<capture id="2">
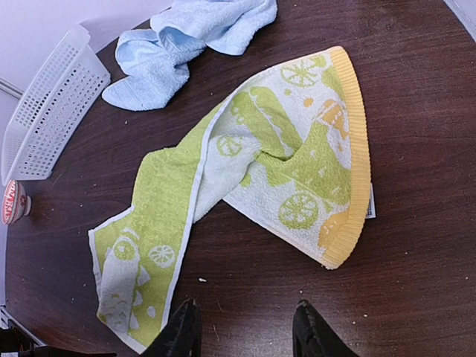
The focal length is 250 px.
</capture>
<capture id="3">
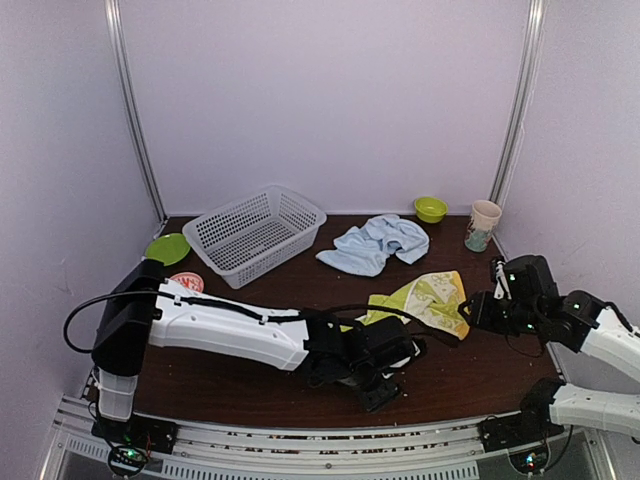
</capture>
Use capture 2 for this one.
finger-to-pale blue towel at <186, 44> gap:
32 centimetres.
